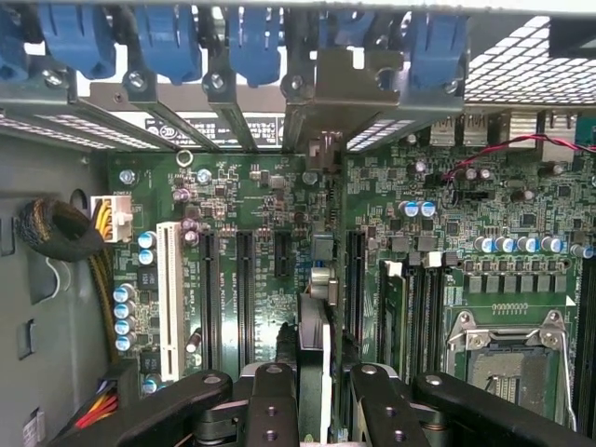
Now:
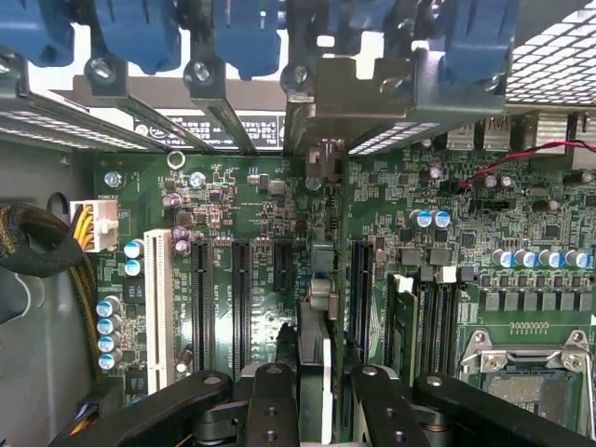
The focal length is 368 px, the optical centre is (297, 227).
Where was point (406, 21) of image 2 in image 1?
[382, 38]
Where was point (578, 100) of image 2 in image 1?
[543, 99]
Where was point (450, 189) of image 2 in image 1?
[434, 182]
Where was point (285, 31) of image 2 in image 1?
[284, 47]
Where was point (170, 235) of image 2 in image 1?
[180, 226]
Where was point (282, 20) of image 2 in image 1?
[282, 38]
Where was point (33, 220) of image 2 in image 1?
[61, 212]
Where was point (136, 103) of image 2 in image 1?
[162, 108]
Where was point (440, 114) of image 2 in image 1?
[412, 112]
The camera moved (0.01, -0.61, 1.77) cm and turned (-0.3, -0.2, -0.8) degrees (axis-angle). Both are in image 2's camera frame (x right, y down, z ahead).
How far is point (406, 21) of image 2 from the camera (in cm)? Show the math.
Same point in image 1: (382, 38)
Lens distortion: small
Corrected for the turn = (382, 38) rotated by (0.3, 0.2, 0.8) degrees = (386, 37)
Shift in x = 386 - 406 = -20 px
Pixels from centre = 386 - 297 = 89 px
Depth = (focal length * move right - pixels from centre * move ahead) / shift = (368 * 0.01 - 89 * 1.77) / (-20) = (3.68 - 157.53) / (-20) = -153.85 / (-20) = 7.7 cm
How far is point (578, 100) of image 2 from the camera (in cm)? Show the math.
Same point in image 1: (543, 99)
Lens distortion: small
Corrected for the turn = (543, 99) rotated by (0.3, 0.2, 0.8) degrees = (547, 100)
Shift in x = 547 - 578 = -31 px
Pixels from centre = 547 - 297 = 250 px
Depth = (focal length * move right - pixels from centre * move ahead) / shift = (368 * 0.01 - 250 * 1.77) / (-31) = (3.68 - 442.5) / (-31) = -438.82 / (-31) = 14.2 cm
